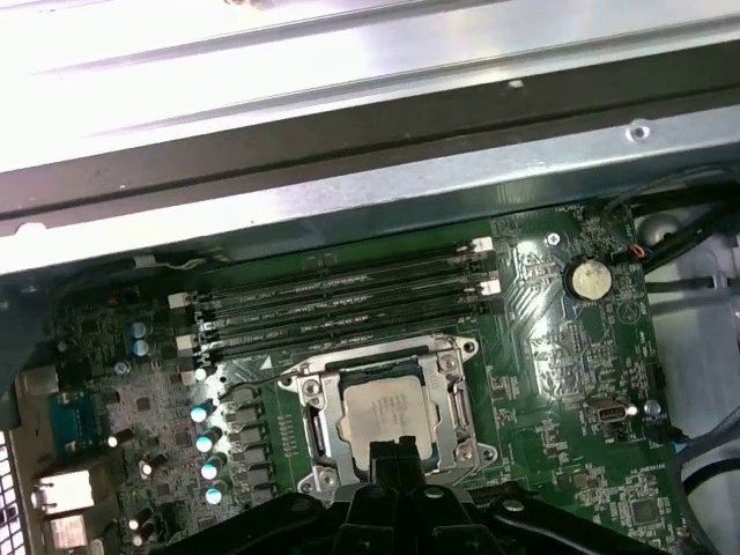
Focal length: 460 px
| the spot at pixel (413, 409) depth (from camera) | 0.225 m |
| the spot at pixel (355, 185) depth (from camera) | 0.084 m |
| the spot at pixel (106, 32) depth (from camera) | 0.258 m |
| the spot at pixel (165, 49) depth (from camera) | 0.259 m |
| the spot at pixel (179, 325) depth (from camera) | 0.217 m |
| the spot at pixel (301, 503) depth (from camera) | 0.109 m |
